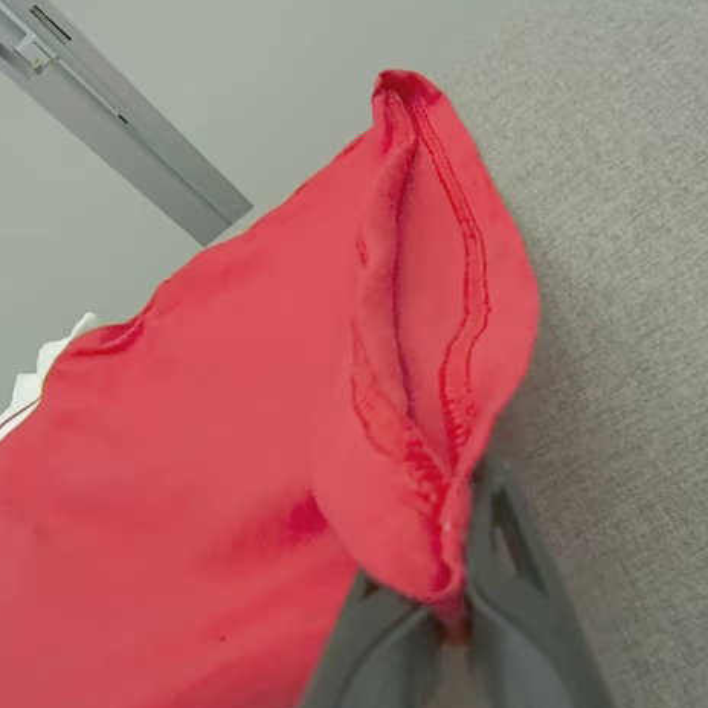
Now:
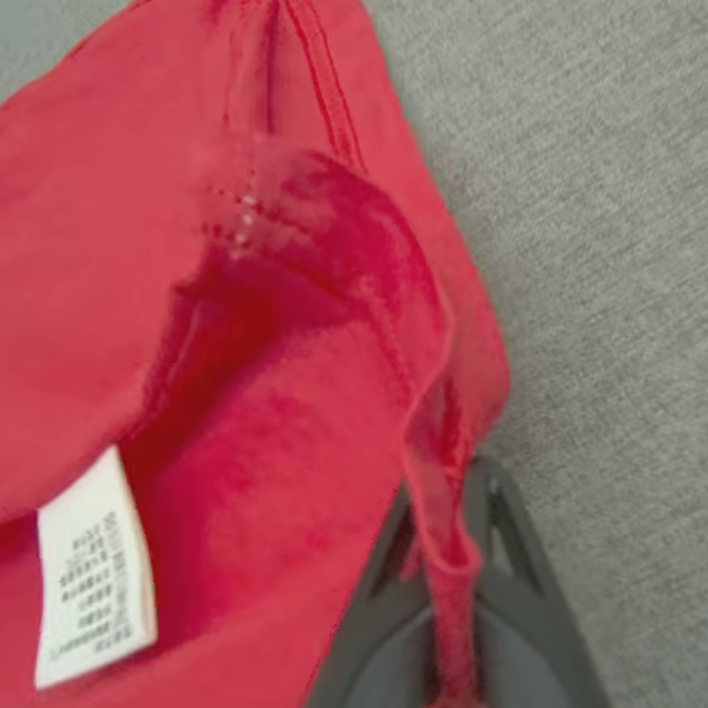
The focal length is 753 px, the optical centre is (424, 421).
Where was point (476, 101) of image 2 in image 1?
out of view
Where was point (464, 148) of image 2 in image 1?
out of view
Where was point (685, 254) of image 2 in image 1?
out of view
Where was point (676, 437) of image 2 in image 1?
out of view
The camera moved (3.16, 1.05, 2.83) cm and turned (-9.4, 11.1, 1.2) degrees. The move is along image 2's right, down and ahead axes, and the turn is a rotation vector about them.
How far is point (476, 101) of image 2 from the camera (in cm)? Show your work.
Match in image 1: out of view, so can't triangulate
Estimated depth ≈ 16.0 cm
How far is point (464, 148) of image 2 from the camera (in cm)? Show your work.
Match in image 1: out of view, so can't triangulate
Estimated depth ≈ 15.7 cm
